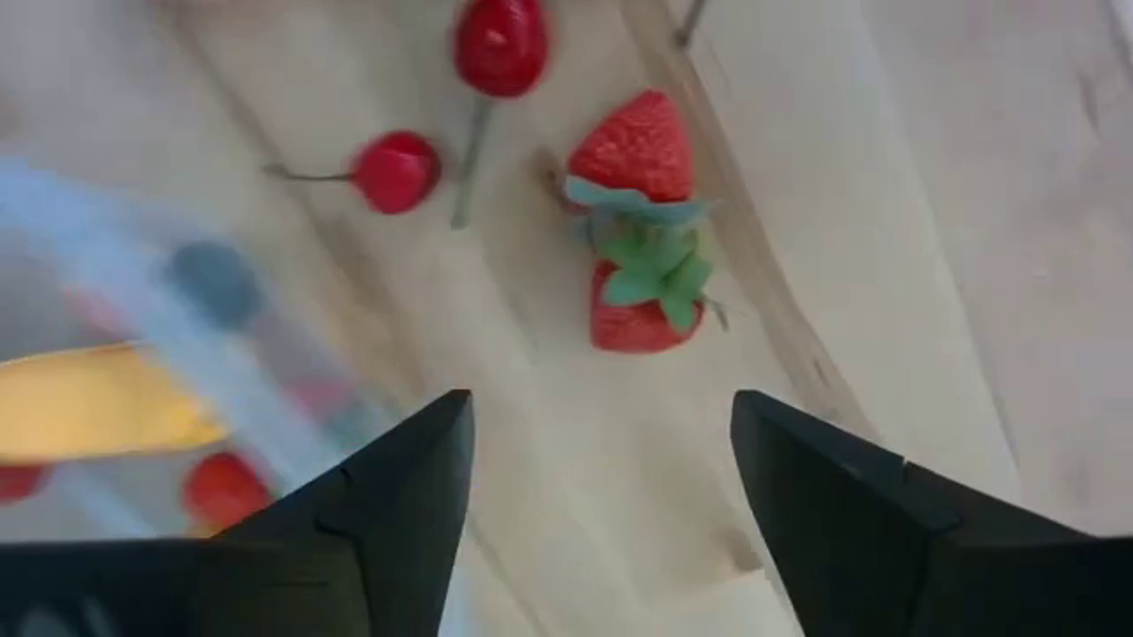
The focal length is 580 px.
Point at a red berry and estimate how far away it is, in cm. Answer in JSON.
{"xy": [501, 29], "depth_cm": 14.0}
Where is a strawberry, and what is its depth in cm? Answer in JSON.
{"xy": [634, 153], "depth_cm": 14.6}
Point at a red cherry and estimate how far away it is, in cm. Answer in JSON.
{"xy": [225, 494], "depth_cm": 17.9}
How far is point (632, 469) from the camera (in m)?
0.20
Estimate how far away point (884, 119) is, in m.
0.16
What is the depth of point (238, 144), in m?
0.17
